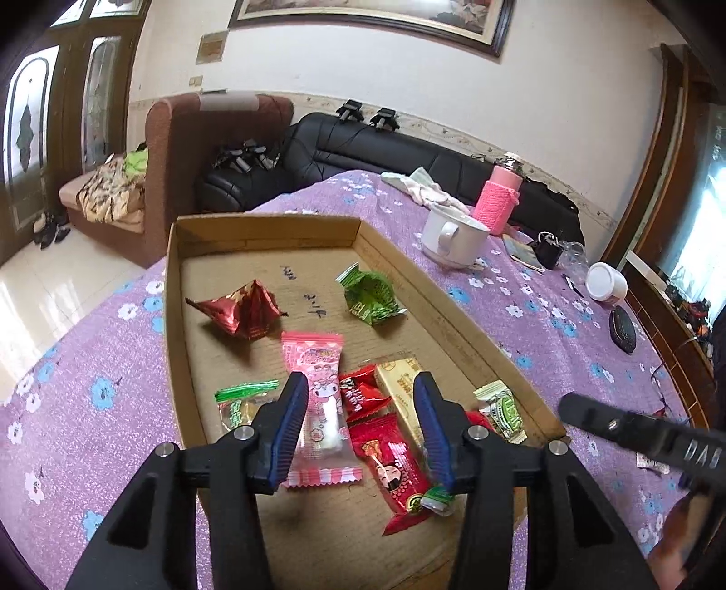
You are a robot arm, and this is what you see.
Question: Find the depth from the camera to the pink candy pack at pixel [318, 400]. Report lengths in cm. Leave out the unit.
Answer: 14.0

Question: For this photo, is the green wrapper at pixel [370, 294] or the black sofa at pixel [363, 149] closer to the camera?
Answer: green wrapper

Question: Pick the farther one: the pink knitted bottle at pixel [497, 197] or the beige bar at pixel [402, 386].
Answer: pink knitted bottle

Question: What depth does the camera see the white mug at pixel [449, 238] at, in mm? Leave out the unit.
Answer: 299

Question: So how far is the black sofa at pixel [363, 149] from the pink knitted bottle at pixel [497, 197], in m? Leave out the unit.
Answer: 1.068

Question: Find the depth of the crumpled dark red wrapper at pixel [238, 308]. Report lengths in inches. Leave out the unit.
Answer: 6.3

